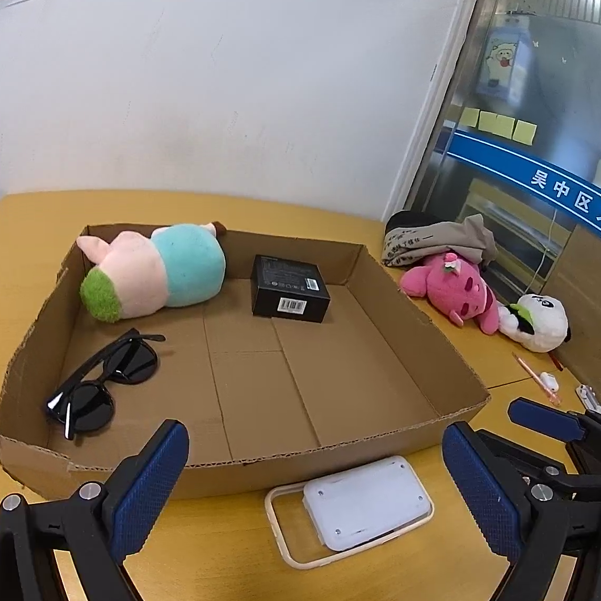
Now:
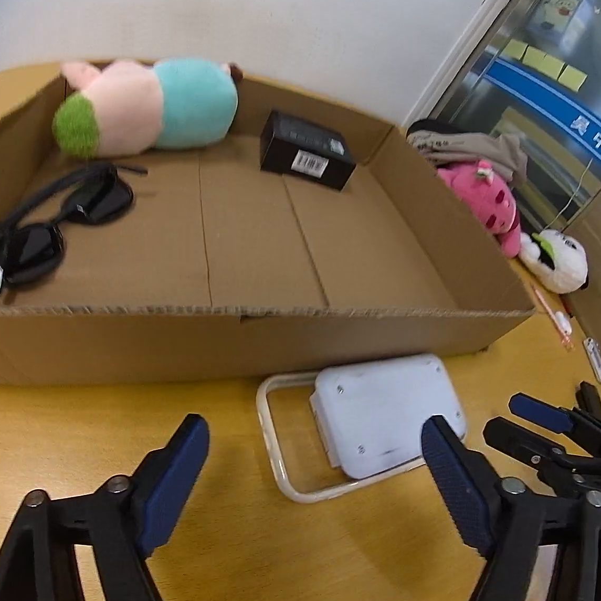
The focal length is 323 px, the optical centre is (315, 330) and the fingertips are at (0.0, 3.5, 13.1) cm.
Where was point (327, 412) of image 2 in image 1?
[313, 510]
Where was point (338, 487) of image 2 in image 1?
[326, 558]
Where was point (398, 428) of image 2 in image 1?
[367, 514]
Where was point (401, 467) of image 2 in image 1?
[372, 543]
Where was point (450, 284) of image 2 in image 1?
[423, 387]
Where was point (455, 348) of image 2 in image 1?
[417, 447]
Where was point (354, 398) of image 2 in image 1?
[331, 498]
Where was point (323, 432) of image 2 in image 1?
[313, 522]
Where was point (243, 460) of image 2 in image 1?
[258, 545]
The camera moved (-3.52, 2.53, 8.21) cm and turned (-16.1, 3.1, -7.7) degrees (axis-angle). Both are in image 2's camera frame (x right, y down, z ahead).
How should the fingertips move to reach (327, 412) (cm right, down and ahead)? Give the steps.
Same point in image 1: (313, 510)
Lens distortion: too large to triangulate
Estimated depth ≈ 16.7 cm
Right of the camera ≈ 0.7 cm
Down from the camera ≈ 4.4 cm
Offset = (right, down, depth) - fingertips = (0.7, 4.4, 16.7) - (0.0, 3.5, 13.1) = (0.7, 0.9, 3.6) cm
Would the fingertips close on that exact spot? no
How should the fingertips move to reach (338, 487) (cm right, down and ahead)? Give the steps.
Same point in image 1: (326, 558)
Lens distortion: too large to triangulate
Estimated depth ≈ 16.1 cm
Right of the camera ≈ 1.3 cm
Down from the camera ≈ 8.6 cm
Offset = (right, down, depth) - fingertips = (1.3, 8.6, 16.1) - (0.0, 3.5, 13.1) = (1.3, 5.1, 3.0) cm
Would the fingertips close on that exact spot? no
